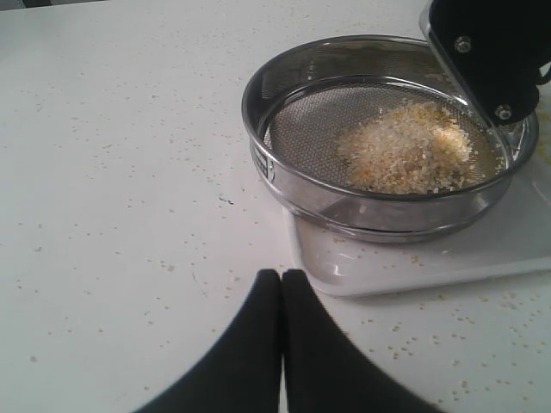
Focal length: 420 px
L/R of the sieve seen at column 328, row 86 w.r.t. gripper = Right
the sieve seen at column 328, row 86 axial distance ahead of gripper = 30.5 cm
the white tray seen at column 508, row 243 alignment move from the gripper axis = Right: 15.3 cm, down: 6.2 cm
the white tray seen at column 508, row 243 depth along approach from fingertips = 15.2 cm
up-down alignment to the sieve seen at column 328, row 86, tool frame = Up: 2.1 cm
